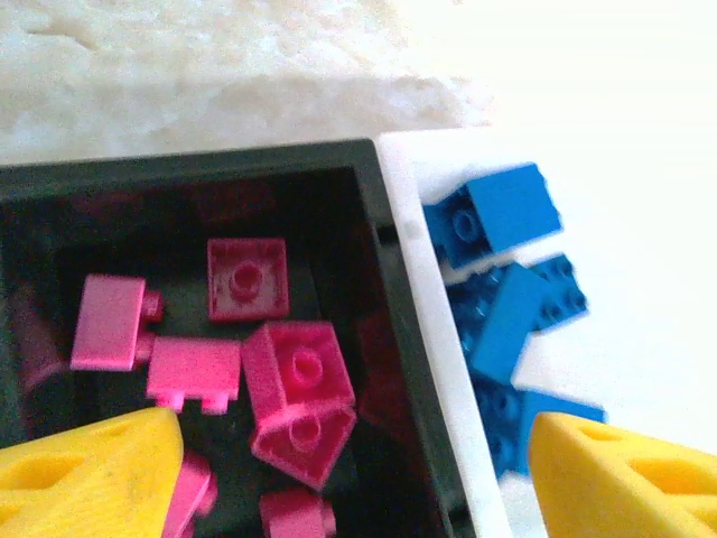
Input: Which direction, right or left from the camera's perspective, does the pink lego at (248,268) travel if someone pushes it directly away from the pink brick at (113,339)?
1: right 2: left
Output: 1
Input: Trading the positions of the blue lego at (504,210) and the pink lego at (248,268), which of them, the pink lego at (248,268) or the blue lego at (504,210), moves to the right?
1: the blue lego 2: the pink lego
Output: 2
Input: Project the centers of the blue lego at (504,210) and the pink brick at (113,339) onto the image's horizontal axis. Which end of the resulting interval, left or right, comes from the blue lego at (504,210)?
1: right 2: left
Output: 1
